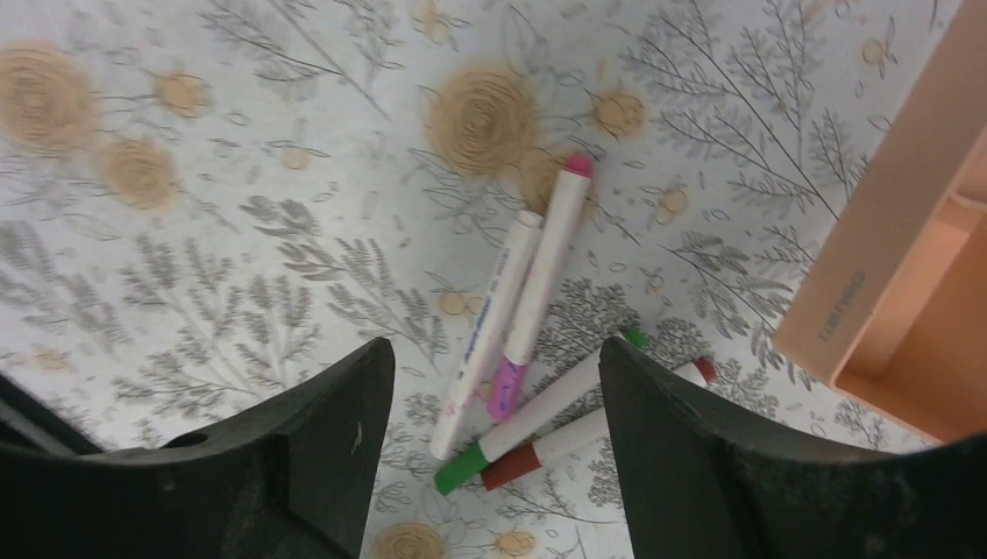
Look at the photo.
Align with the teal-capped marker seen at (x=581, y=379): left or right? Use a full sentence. Horizontally, the teal-capped marker seen at (x=581, y=379) is offset from the gripper to the right.
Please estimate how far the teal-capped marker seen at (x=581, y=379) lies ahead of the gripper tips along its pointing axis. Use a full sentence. Only counting the approach direction, the teal-capped marker seen at (x=581, y=379) is forward of the fingertip plane by 0.035 meters.
